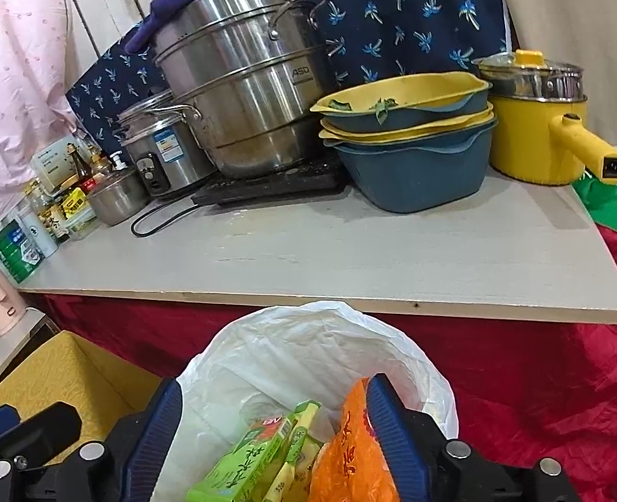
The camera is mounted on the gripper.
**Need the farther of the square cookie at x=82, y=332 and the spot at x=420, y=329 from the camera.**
This photo doesn't show any square cookie.

**quick q: the bin at x=317, y=450 under 60 cm from the cam?**
yes

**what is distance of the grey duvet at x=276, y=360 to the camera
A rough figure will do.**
I can't spot any grey duvet.

**In this picture, how far from the camera is the spot at x=275, y=284? A rough figure will do.**
The spot at x=275, y=284 sits 36 cm from the camera.

